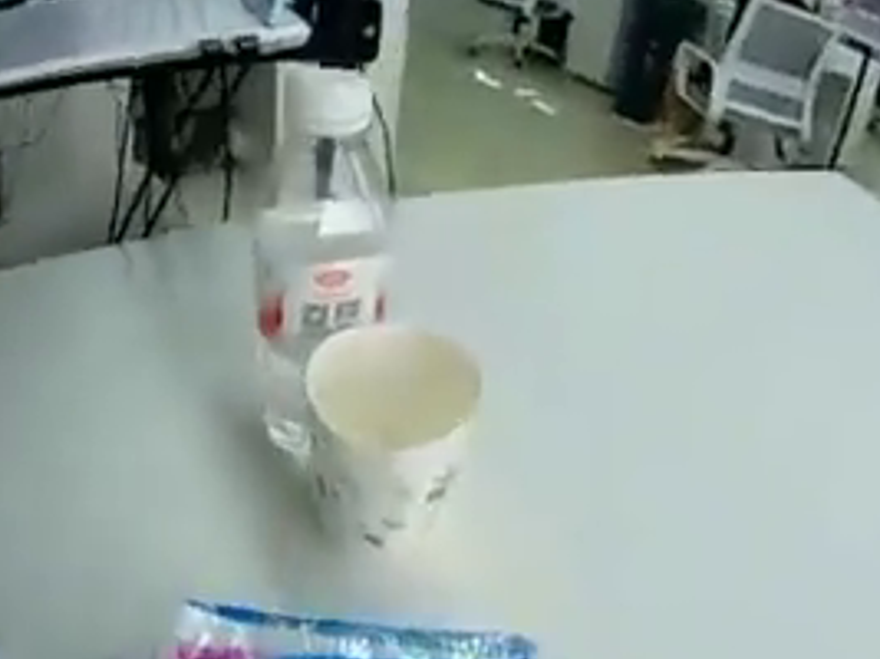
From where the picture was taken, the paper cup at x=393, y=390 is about 272 mm away.
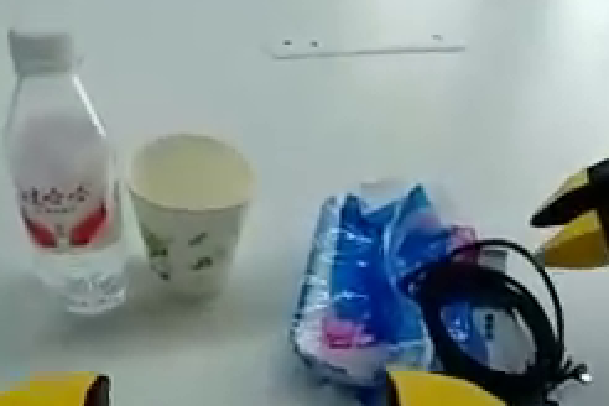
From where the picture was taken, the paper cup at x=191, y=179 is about 305 mm away.
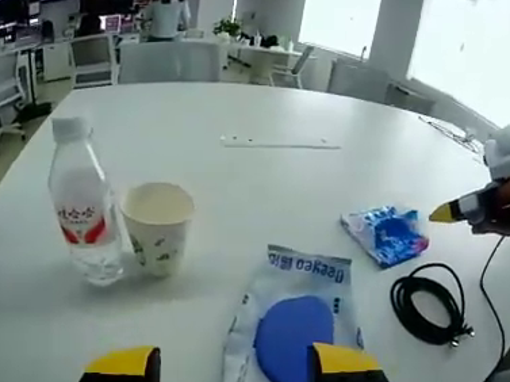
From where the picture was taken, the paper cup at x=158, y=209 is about 290 mm away.
